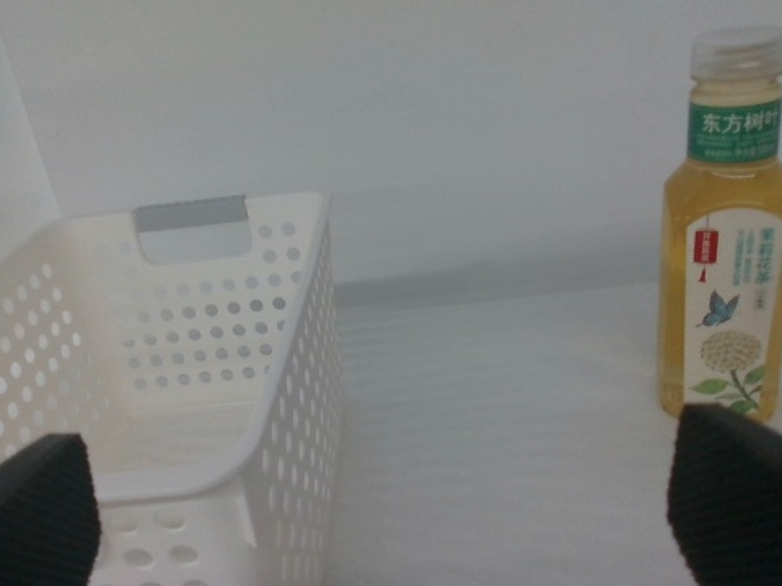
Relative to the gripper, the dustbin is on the left.
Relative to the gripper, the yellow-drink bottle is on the right.
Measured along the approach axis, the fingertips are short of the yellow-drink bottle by 9.5 in.
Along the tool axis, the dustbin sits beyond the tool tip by 13.5 in.
